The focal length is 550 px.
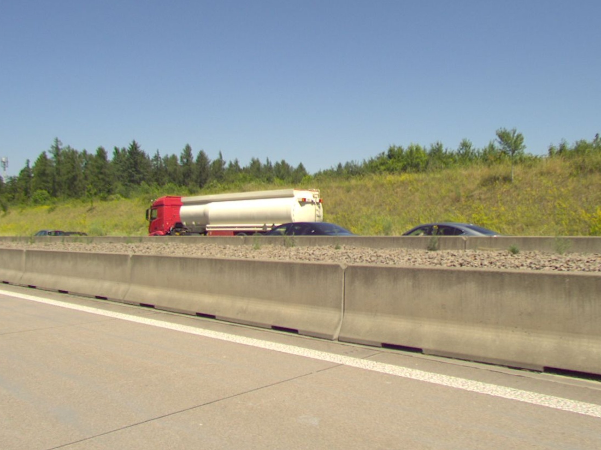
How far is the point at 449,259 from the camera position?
326 inches

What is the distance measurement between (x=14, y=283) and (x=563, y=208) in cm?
2650

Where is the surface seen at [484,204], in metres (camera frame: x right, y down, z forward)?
(11.56, -1.23, 33.54)

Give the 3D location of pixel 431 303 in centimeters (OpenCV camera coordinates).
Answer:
(160, 92, 653)

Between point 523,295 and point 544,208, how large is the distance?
27.1 meters

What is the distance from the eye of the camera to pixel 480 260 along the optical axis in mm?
8036

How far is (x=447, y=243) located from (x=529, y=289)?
3748 millimetres

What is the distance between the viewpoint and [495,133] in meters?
33.7

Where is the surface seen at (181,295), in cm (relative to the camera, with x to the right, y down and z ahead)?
(-218, 127, 1019)

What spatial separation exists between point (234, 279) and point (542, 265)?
4762 mm

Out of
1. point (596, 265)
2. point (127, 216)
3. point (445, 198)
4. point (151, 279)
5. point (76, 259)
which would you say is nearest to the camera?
point (596, 265)

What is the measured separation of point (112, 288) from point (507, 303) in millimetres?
8879

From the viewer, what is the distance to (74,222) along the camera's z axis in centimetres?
7992

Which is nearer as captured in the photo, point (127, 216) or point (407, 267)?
point (407, 267)

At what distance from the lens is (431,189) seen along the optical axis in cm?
3831

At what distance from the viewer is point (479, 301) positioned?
6.13 meters

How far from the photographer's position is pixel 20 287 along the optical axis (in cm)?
1558

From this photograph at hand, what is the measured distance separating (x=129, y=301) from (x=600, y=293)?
29.0 feet

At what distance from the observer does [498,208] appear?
1279 inches

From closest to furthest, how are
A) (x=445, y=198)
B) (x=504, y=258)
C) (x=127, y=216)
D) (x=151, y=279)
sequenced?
(x=504, y=258) < (x=151, y=279) < (x=445, y=198) < (x=127, y=216)

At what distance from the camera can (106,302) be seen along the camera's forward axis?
12089 millimetres

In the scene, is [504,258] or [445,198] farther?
[445,198]
